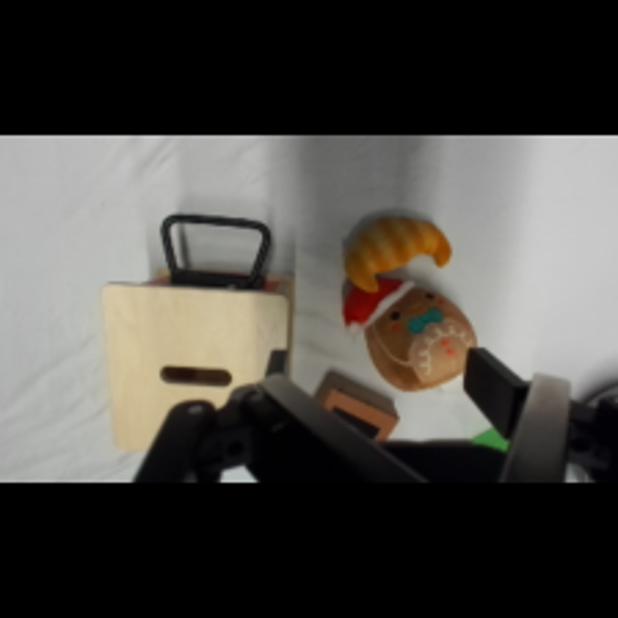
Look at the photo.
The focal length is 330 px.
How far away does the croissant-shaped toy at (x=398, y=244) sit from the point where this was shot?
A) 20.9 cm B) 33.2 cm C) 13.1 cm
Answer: B
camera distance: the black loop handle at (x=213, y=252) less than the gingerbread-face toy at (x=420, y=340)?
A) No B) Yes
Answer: A
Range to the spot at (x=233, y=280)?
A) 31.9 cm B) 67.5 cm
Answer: A
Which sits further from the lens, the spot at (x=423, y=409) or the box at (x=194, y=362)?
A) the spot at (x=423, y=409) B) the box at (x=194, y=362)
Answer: A
